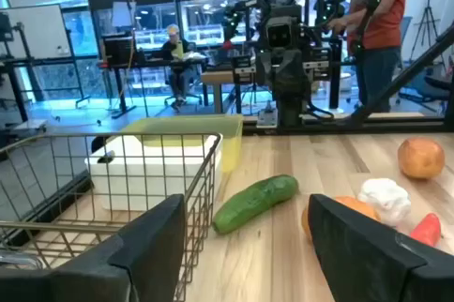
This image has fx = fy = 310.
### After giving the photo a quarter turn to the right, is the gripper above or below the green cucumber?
above

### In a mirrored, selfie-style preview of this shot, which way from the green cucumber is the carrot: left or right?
left

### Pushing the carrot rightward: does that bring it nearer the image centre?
no

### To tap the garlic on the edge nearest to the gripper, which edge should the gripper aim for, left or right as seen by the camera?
left

